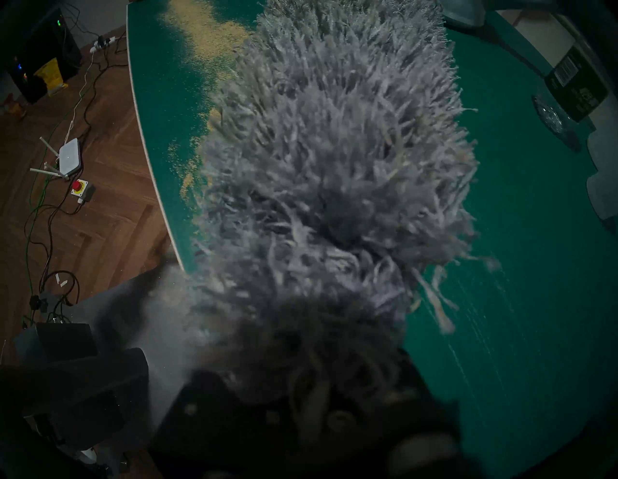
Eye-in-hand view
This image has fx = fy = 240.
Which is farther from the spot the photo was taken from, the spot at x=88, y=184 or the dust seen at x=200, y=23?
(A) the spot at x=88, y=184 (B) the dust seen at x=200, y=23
A
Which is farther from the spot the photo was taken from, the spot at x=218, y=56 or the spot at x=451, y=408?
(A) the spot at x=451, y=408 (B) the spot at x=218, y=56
B
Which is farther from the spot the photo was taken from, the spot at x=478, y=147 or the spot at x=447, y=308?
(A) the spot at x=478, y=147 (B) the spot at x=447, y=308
A
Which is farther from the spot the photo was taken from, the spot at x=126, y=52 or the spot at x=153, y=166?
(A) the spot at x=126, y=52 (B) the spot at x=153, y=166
A
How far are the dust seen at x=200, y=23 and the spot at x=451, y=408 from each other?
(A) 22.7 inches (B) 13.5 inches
B
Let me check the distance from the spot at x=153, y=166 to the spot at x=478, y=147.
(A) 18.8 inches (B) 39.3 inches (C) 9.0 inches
C
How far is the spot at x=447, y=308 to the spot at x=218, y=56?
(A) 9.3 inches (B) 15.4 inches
A
